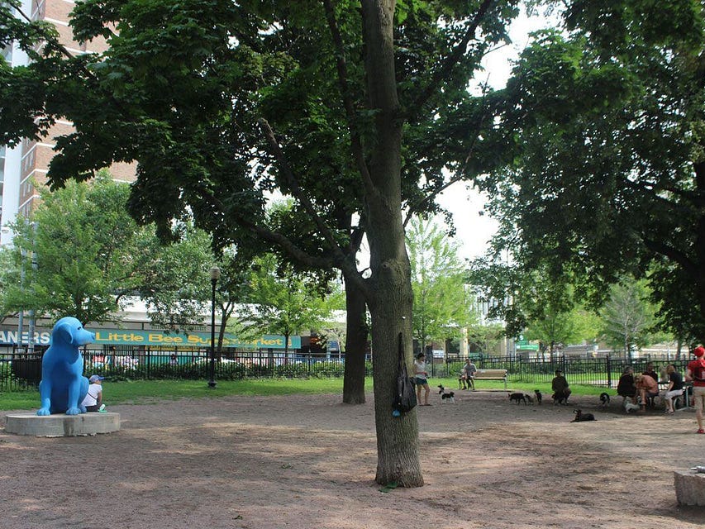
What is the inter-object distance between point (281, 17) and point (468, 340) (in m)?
49.3

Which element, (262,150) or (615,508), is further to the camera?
(262,150)

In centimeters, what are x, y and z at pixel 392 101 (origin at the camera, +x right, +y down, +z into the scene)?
(53, -215, 820)

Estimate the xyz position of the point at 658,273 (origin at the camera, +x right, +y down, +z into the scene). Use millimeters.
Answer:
(10397, 295, 21258)

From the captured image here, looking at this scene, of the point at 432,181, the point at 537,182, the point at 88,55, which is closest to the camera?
the point at 88,55

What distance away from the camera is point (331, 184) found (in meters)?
11.0

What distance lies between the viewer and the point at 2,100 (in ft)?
32.5

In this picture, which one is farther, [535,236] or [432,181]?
[535,236]

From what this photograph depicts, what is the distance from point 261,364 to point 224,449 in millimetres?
22502

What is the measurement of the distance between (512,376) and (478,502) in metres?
30.9

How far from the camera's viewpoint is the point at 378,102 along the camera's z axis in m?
8.23

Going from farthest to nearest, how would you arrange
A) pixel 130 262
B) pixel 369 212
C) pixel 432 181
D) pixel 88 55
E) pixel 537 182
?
pixel 130 262, pixel 537 182, pixel 432 181, pixel 88 55, pixel 369 212

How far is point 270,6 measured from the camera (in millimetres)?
7838

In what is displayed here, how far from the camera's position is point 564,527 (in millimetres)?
6029

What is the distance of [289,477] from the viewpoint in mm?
8286

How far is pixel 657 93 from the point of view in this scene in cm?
1616

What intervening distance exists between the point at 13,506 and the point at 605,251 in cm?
1585

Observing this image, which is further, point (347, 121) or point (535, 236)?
point (535, 236)

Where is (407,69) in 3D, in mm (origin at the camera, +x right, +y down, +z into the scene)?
(1322, -4723, 15083)

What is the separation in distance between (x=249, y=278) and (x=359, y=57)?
2661 cm

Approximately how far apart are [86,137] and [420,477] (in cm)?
730

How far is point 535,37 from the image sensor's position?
9.38m

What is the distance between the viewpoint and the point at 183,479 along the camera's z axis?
792 cm
